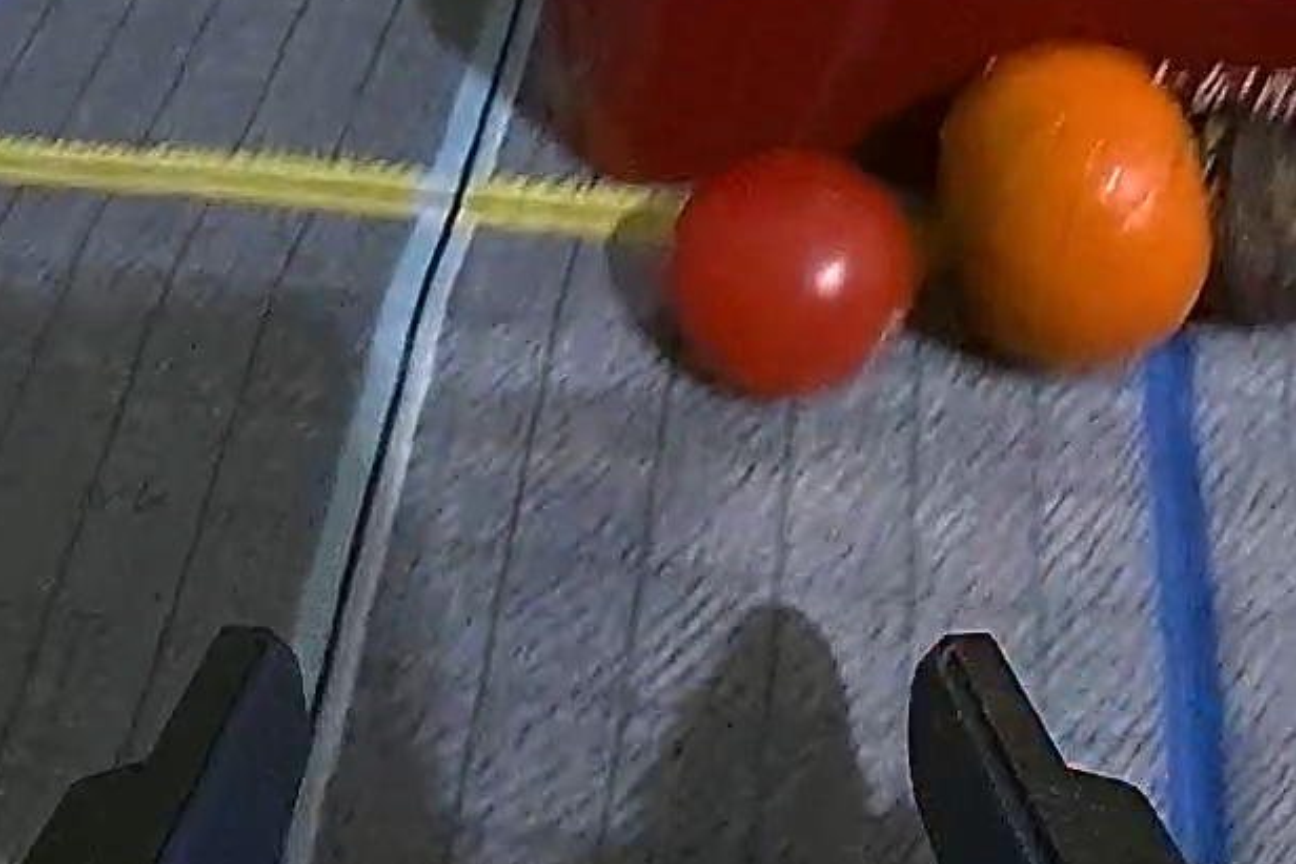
Which way would you flick the red fruit at pixel [798, 255], right or left from the camera's view, to widen its gap to the orange fruit at pixel [1078, 209]?

left

Suppose something hits the orange fruit at pixel [1078, 209] on the side opposite the red fruit at pixel [798, 255]. Does the orange fruit at pixel [1078, 209] move left or right in the image?

left

